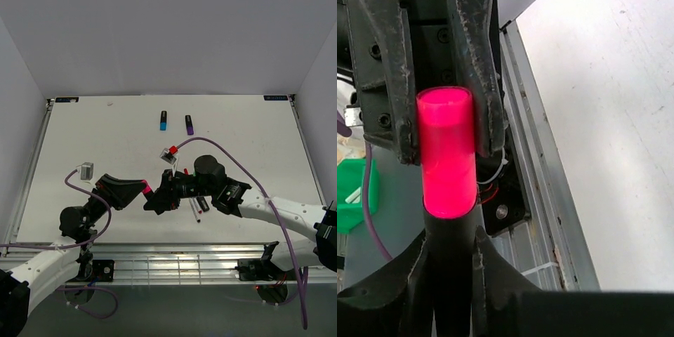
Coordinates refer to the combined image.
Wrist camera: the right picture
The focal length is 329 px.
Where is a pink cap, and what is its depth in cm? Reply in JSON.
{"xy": [445, 153], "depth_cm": 8.8}
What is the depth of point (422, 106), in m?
0.084
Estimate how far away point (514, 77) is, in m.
0.522
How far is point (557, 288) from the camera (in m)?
0.355
